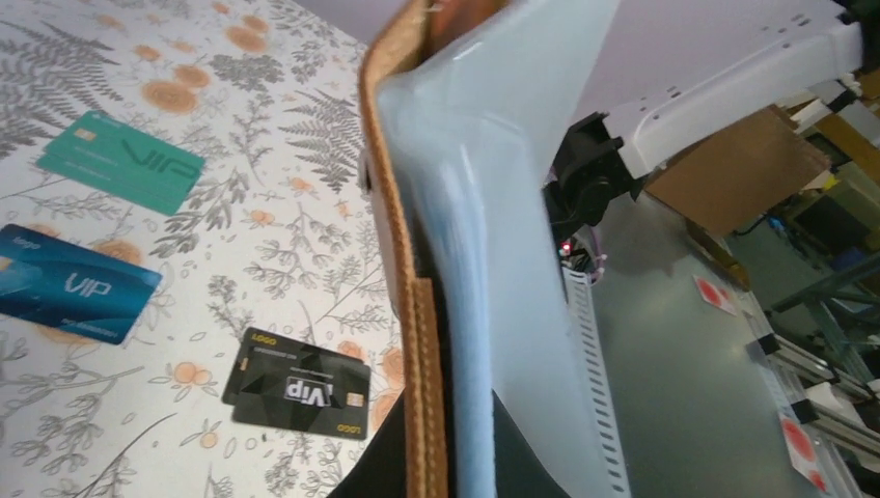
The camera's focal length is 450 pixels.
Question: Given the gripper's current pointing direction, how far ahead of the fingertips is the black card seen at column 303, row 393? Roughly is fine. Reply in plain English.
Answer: I'd say 0.15 meters.

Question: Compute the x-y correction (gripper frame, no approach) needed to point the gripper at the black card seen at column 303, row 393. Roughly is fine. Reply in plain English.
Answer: Move 0.09 meters left and 0.14 meters down.

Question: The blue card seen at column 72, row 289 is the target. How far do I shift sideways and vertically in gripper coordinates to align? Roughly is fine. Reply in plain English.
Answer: It's 0.22 meters left and 0.06 meters down.

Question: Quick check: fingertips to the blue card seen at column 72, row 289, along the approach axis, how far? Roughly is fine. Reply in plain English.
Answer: About 0.15 meters along the axis.

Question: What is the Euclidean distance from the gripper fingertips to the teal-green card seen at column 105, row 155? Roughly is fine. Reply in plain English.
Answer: About 0.34 meters straight-line.

